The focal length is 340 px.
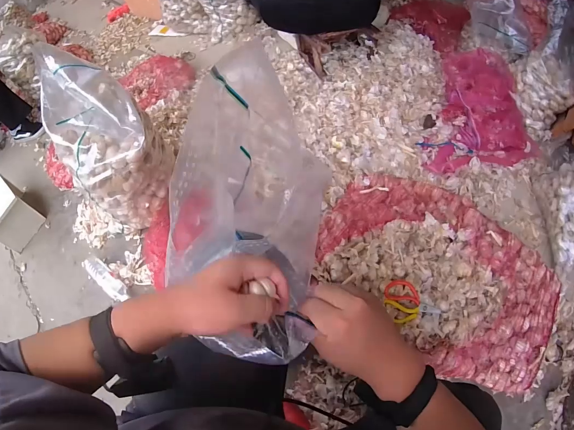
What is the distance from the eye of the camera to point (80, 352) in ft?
0.827

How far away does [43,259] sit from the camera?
1037 mm

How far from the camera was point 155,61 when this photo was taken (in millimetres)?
1490

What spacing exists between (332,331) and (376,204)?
0.716 metres

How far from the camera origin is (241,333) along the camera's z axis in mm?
327

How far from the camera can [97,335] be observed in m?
0.252

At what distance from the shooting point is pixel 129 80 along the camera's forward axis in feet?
4.677

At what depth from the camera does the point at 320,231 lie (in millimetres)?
894

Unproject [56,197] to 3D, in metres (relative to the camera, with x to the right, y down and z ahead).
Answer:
(-0.974, -0.089, 1.185)

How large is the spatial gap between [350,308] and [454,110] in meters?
1.123

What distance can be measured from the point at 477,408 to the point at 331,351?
0.295 metres

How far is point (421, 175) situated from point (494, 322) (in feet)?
1.750

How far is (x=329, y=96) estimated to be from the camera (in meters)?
1.211

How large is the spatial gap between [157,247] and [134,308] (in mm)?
734

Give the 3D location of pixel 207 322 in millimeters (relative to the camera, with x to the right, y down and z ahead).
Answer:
(-66, 93, 272)

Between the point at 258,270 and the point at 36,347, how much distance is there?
244 millimetres

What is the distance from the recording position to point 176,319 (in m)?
0.267

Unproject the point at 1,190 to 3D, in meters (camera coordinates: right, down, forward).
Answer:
(-1.109, -0.121, 0.962)
